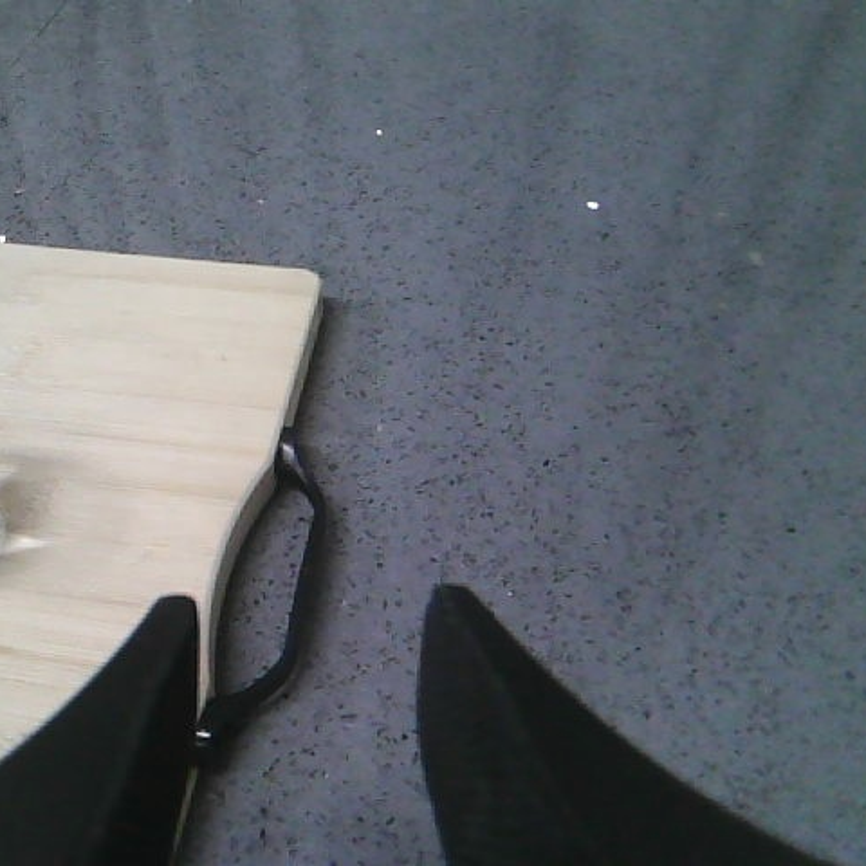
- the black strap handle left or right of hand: left
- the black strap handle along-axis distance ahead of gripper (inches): 3.8
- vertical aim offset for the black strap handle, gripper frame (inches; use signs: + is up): -3.3
